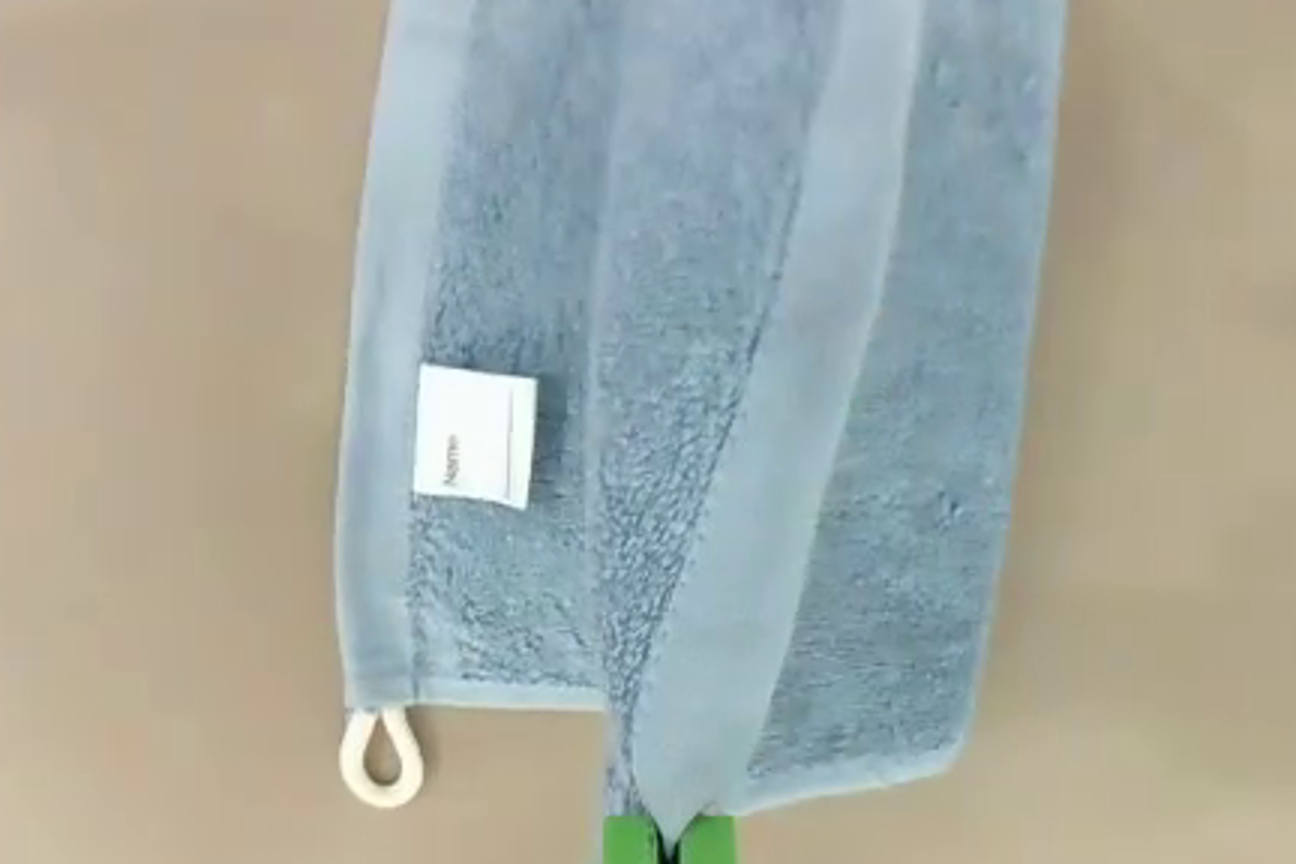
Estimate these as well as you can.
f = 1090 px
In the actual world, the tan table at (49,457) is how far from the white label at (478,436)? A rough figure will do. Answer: 119 mm.
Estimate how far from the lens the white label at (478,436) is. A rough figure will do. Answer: 257 mm.
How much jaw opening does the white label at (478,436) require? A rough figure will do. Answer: 29 mm.
